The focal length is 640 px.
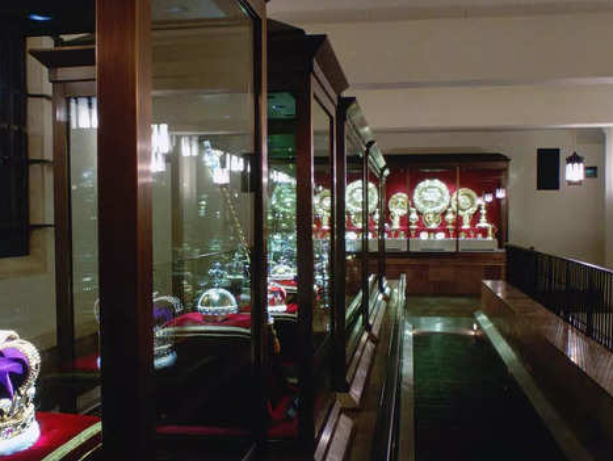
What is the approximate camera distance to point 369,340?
20.9 ft

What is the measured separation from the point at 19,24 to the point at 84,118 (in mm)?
1010

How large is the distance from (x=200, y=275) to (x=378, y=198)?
7.33 m

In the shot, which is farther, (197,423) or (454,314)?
(454,314)

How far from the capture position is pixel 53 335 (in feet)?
18.7

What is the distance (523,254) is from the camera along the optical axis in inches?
420

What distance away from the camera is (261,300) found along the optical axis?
1.94 m

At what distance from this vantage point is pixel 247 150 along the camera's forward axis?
2.05 meters

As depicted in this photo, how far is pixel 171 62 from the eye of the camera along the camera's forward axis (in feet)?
4.96

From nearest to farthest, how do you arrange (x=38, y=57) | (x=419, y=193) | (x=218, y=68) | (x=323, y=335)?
1. (x=218, y=68)
2. (x=38, y=57)
3. (x=323, y=335)
4. (x=419, y=193)

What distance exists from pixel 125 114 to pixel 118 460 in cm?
58

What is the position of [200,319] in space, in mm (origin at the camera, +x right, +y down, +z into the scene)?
(-438, 367, 2597)

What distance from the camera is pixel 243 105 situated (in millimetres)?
2037

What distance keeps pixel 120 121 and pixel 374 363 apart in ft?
16.2

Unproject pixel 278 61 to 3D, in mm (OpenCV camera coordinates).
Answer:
(-136, -819, 3099)

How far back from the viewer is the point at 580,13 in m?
6.83

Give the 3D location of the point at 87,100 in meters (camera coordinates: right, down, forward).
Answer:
(-1.12, -0.66, 3.20)

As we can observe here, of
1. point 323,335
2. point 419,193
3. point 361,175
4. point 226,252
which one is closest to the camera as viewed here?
point 226,252

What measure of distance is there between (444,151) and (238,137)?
15602mm

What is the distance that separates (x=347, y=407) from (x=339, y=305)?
71 cm

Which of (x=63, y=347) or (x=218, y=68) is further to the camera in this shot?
(x=63, y=347)

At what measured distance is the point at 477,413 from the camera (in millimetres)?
6320

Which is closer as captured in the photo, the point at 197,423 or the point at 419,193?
the point at 197,423
